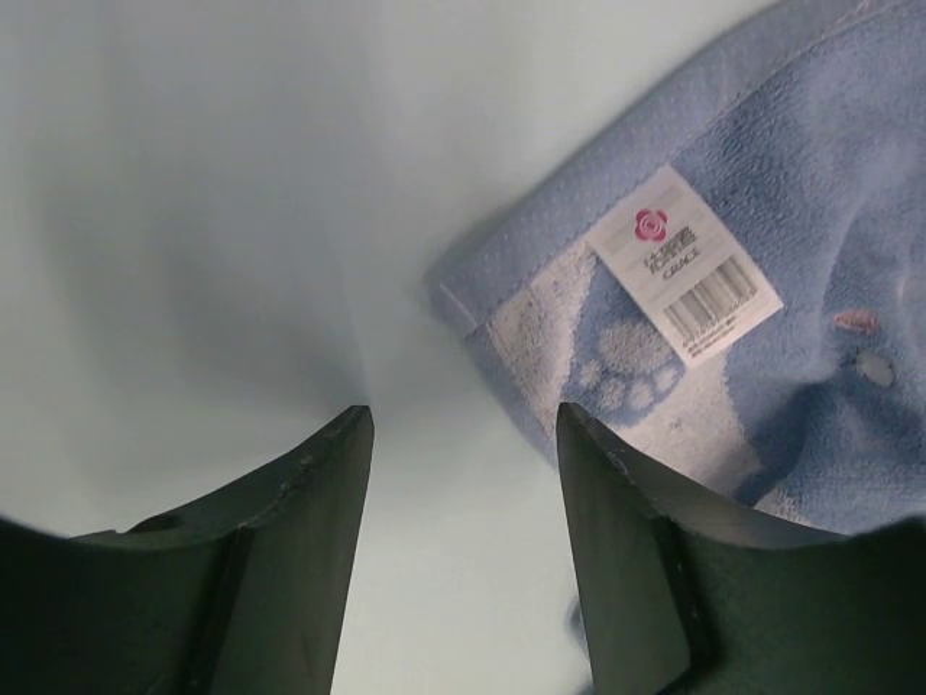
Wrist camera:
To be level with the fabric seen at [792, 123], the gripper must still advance 6.4 cm.
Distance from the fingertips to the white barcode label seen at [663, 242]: 7.5 cm.
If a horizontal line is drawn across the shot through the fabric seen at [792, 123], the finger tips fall below it.
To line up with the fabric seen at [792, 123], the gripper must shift right.
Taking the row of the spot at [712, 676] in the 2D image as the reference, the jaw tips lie above it.
